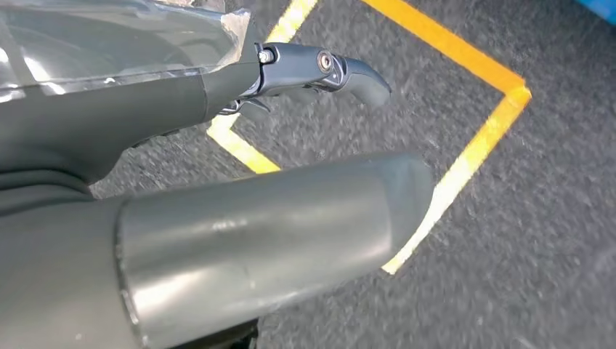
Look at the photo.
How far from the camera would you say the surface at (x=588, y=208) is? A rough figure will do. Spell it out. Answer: twenty-three centimetres
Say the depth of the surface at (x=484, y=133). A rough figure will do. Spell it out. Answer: twenty-three centimetres
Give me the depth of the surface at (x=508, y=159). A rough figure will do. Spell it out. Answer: twenty-three centimetres
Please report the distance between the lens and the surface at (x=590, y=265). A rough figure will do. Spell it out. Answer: twenty-four centimetres
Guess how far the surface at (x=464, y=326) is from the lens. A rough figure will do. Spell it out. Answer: twenty-five centimetres
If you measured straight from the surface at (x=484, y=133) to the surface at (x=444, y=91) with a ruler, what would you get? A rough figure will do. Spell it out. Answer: four centimetres
